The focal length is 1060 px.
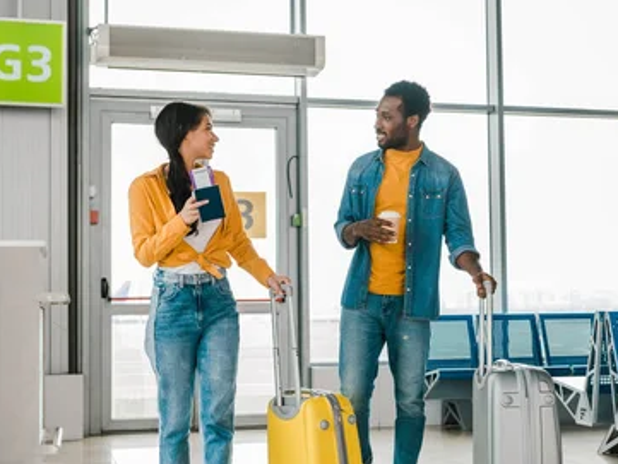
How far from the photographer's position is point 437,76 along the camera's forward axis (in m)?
8.15

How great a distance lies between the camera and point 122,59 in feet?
23.8

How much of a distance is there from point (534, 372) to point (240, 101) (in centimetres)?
464

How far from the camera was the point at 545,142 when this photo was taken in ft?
27.2

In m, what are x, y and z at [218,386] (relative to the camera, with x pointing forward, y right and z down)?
(3.51, -0.30, 0.51)

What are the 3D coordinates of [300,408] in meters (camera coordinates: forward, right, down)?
(3.38, -0.03, 0.56)

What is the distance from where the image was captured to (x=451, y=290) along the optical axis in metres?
7.96

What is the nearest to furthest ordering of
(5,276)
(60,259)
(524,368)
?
(524,368) < (5,276) < (60,259)

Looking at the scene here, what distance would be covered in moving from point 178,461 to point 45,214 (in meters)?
3.96

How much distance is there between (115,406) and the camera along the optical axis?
740 centimetres

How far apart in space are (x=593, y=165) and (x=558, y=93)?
0.64m

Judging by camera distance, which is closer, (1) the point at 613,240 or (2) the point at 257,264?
(2) the point at 257,264

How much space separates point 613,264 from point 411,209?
16.2ft

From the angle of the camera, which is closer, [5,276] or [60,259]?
[5,276]

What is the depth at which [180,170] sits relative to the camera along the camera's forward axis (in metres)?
3.62

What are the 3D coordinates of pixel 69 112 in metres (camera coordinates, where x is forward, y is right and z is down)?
(7.39, -1.62, -0.81)

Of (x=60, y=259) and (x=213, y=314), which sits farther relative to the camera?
(x=60, y=259)

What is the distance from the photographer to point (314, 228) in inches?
307

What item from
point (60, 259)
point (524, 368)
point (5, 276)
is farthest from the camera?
point (60, 259)

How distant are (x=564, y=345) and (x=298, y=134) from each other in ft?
8.17

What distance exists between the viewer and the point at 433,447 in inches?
250

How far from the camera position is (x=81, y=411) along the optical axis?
7.05 metres

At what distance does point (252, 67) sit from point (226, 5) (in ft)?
2.08
